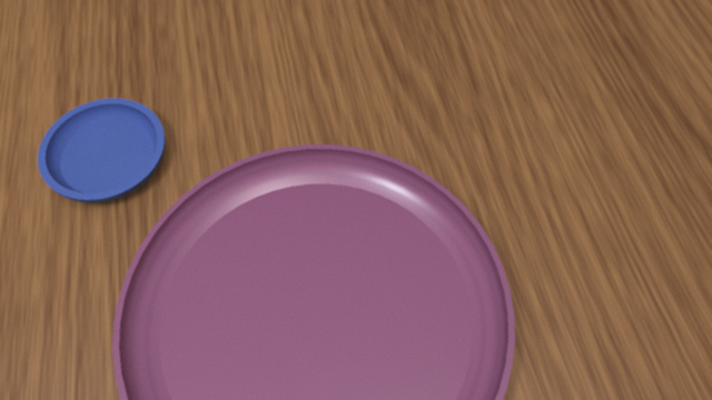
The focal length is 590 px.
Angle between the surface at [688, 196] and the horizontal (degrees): 0 degrees
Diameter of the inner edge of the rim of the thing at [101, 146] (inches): 2.3 in
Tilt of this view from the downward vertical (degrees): 30 degrees
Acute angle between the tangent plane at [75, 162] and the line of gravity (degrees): 90 degrees
